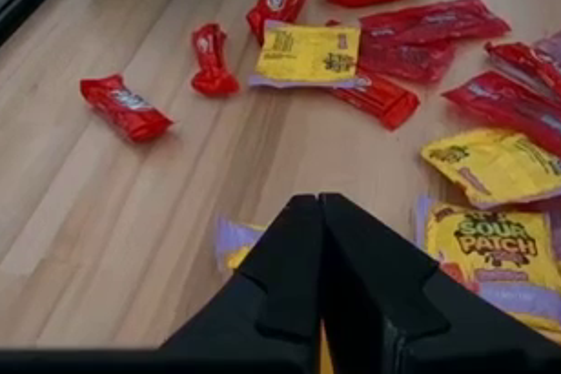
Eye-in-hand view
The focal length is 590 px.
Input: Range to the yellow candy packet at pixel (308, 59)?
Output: The yellow candy packet at pixel (308, 59) sits about 17.9 inches away.
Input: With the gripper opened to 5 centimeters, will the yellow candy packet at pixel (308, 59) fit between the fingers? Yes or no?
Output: no
